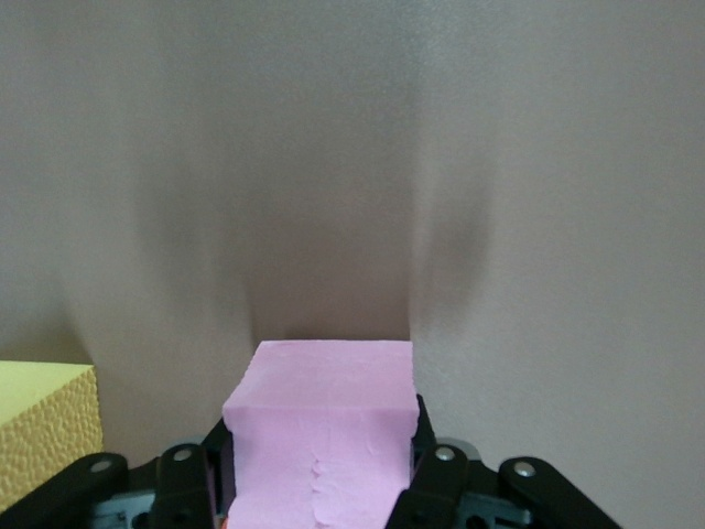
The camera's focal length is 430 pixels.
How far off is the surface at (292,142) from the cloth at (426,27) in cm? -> Not in view
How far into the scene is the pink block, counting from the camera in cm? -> 13
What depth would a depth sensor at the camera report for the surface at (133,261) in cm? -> 18
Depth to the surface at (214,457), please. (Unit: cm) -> 12
